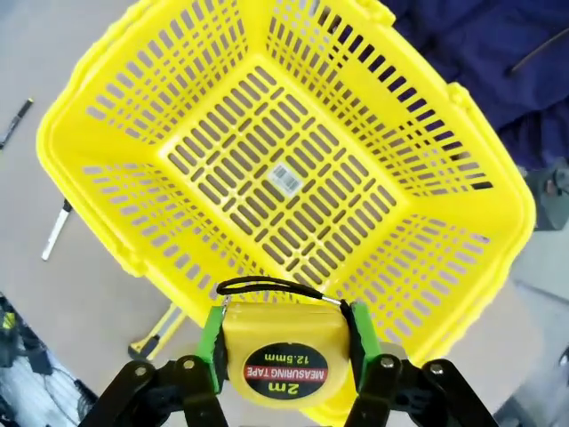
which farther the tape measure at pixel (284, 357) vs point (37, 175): point (37, 175)
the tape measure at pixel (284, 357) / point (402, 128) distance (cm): 26.0
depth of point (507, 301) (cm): 43.5
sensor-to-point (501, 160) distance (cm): 21.4
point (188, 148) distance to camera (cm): 37.4
